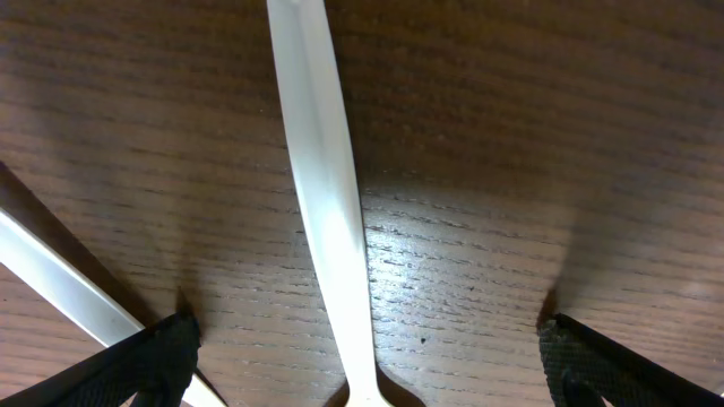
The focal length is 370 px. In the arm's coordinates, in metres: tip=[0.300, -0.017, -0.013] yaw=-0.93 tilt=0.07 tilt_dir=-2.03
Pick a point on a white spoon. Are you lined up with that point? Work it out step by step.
White spoon: pixel (310, 92)
Where the gripper would land: (361, 334)
Gap right in the image ≈ -0.008 m
Gap up in the image ≈ 0.062 m
Image right, in the arm's axes = (cos(yaw), sin(yaw)) = (cos(-0.93), sin(-0.93)) = (0.598, -0.802)
Image up, in the arm's axes = (-sin(yaw), cos(yaw)) = (0.802, 0.598)
Move = gap right × image right + gap up × image up = -0.008 × (0.598, -0.802) + 0.062 × (0.802, 0.598) = (0.045, 0.043) m
New position = tip + move = (0.300, -0.017) + (0.045, 0.043) = (0.345, 0.026) m
Distance to move = √(0.045² + 0.043²) = 0.062 m
Lined up (within 0.02 m)? 0.062 ≥ 0.02, so no
